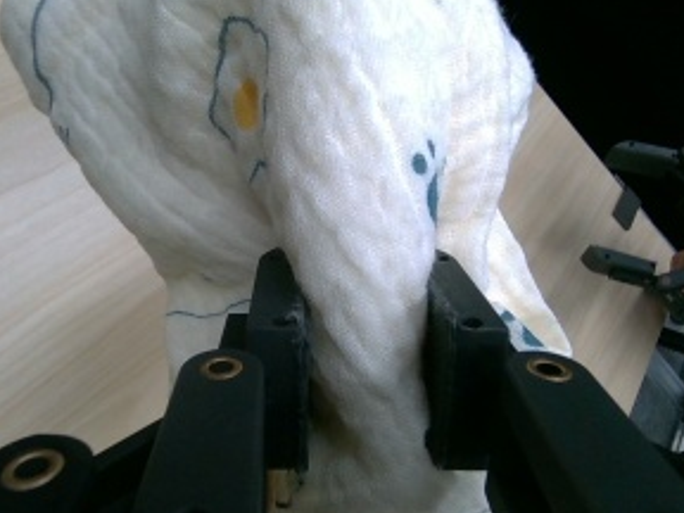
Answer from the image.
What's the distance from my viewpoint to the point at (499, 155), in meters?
0.108 meters, roughly.
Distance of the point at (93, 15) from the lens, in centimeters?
I'd say 8.9 centimeters.
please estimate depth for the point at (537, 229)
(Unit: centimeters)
It's about 41.0 centimeters away.
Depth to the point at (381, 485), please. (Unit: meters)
Roughly 0.088 meters.
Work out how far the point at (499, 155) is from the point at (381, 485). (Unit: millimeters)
approx 68 millimeters
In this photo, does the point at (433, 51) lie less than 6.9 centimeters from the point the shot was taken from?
no
